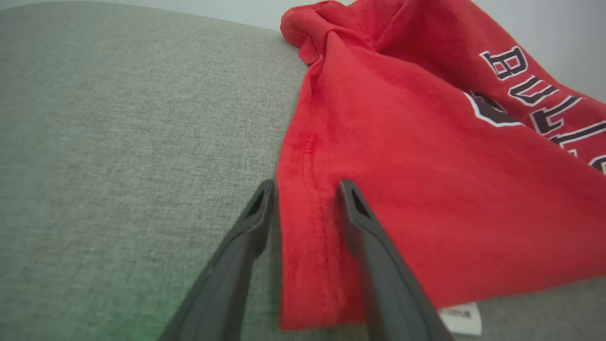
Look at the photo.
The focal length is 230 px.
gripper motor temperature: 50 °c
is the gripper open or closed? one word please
open
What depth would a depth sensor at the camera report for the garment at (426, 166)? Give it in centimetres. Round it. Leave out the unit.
12
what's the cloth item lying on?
a grey-green surface
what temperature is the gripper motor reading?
50 °c
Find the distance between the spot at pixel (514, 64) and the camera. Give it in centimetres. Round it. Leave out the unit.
19
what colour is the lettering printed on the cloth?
black with white outlines
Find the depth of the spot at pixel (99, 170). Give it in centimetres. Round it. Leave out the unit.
9
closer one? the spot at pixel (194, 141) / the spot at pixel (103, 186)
spot at pixel (103, 186)
